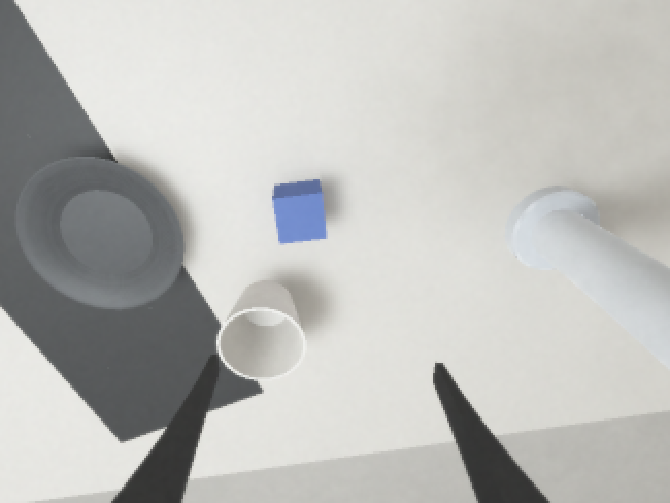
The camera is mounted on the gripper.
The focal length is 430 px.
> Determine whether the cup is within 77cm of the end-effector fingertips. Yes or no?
Yes.
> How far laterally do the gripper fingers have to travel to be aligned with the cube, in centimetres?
1.6cm to the left.
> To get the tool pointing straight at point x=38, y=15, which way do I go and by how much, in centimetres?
25.1cm to the left and 16.4cm up.
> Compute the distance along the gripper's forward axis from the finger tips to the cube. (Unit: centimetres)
24.6cm.
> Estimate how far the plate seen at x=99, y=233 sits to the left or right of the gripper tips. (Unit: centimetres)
23.5cm to the left.
